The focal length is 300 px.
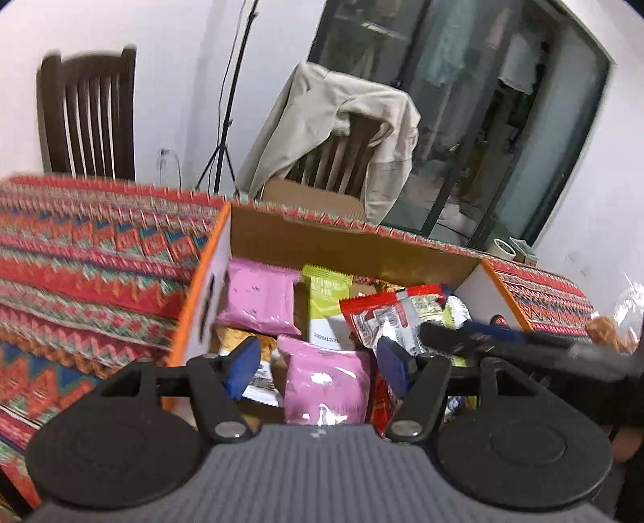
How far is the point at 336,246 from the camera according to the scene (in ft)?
1.05

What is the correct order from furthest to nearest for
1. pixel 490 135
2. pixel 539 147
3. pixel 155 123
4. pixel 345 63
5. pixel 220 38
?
pixel 490 135, pixel 539 147, pixel 345 63, pixel 220 38, pixel 155 123

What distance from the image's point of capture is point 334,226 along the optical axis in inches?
12.18

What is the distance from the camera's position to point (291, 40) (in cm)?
121.1

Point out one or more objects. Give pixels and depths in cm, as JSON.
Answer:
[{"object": "beige jacket", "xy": [342, 121], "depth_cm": 94.4}, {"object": "pink packet", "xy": [326, 382], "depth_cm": 19.3}, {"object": "red packet", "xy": [374, 318], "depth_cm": 23.6}, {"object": "green-and-white packet", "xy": [326, 306], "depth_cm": 27.4}, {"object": "open cardboard box", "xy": [258, 237], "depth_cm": 30.7}, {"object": "tablecloth", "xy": [81, 258], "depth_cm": 24.9}]

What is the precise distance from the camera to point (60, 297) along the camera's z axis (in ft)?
0.67

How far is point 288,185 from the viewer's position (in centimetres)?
101.6

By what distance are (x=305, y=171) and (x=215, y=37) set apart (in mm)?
968

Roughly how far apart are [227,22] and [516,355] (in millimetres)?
1716

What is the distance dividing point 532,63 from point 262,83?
243.4 centimetres

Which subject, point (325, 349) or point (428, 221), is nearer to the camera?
point (325, 349)

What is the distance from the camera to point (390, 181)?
1.06m

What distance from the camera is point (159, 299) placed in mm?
248

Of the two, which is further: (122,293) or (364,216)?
(364,216)

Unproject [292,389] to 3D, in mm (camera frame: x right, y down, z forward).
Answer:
(-17, 78, 183)

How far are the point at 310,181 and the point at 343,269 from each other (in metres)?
0.81

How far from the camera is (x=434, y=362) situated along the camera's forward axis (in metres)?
0.09

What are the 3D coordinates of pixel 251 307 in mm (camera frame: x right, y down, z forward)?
(-57, 33, 247)
